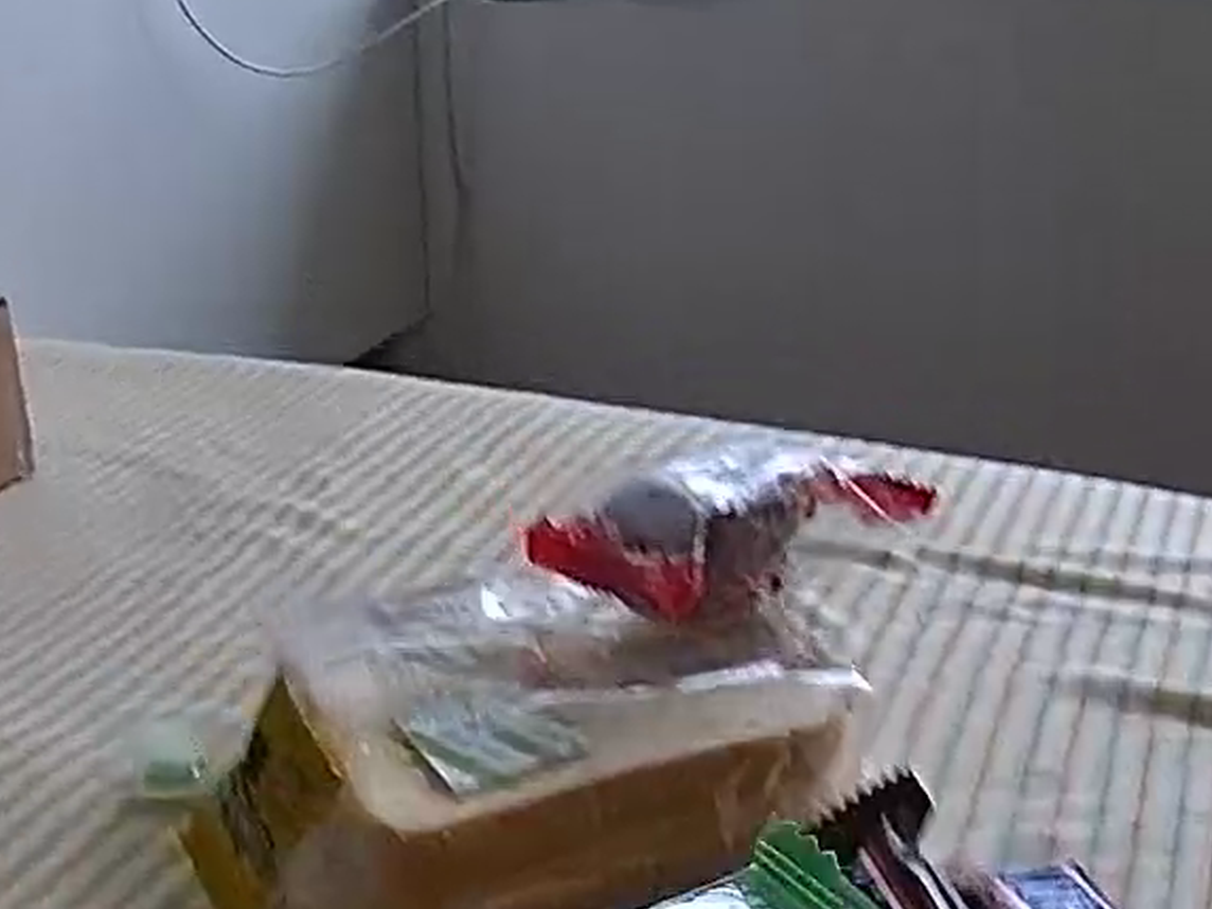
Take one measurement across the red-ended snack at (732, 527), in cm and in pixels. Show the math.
Physical size ≈ 3.3 cm
Edge pixels: (698, 451), (763, 594)
Size in pixels = √((763 - 698)² + (594 - 451)²) = 157 px
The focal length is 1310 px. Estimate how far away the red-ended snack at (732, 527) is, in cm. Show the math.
Depth = focal length · physical size / size in pixels = 1310 · 3.3 / 157 = 27.5 cm
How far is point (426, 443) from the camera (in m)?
0.439
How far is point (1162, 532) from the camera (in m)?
0.391
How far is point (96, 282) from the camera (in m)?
0.658
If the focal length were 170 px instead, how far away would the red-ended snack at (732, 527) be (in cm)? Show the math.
Depth = focal length · physical size / size in pixels = 170 · 3.3 / 157 = 3.6 cm
